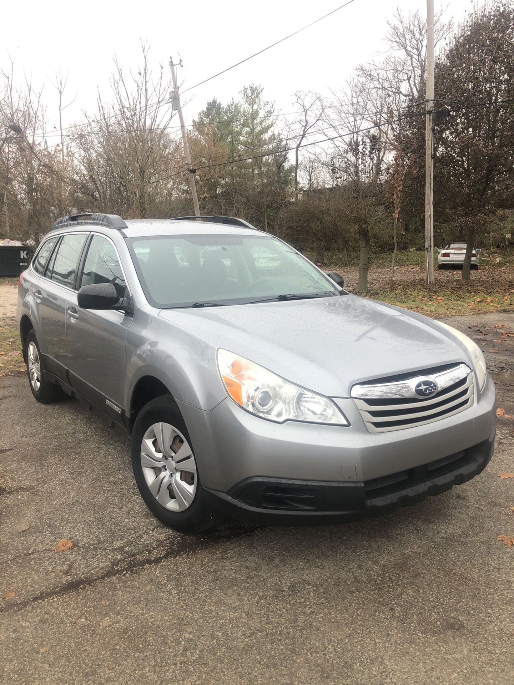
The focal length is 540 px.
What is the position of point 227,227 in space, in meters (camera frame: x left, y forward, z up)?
(0.24, 4.50, 0.96)

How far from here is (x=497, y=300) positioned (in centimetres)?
1395

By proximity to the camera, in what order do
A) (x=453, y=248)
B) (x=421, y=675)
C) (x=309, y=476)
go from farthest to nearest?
(x=453, y=248)
(x=309, y=476)
(x=421, y=675)

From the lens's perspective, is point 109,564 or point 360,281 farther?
point 360,281

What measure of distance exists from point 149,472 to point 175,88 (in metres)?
15.3

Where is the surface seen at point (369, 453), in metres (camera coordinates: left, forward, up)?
(-0.50, 2.38, -0.49)

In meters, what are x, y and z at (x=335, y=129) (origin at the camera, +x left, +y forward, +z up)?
(-3.50, 23.95, 9.49)

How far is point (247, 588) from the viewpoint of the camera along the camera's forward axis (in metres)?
2.53

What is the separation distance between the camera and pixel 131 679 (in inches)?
79.0

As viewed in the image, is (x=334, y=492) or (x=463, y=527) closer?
(x=334, y=492)

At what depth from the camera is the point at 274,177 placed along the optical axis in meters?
34.5

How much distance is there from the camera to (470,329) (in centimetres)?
923

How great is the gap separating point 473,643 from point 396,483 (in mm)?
696

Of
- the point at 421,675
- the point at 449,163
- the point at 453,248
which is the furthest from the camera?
the point at 453,248

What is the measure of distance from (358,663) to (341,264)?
99.7 feet

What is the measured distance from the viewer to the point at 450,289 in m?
17.0

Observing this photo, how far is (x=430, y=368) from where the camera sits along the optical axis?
105 inches

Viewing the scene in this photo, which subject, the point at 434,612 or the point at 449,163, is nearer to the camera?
the point at 434,612

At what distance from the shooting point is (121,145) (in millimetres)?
12664

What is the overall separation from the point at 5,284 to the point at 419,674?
25193mm

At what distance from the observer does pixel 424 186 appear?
18.4 meters

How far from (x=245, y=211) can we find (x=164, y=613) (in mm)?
32928

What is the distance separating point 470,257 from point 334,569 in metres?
19.2
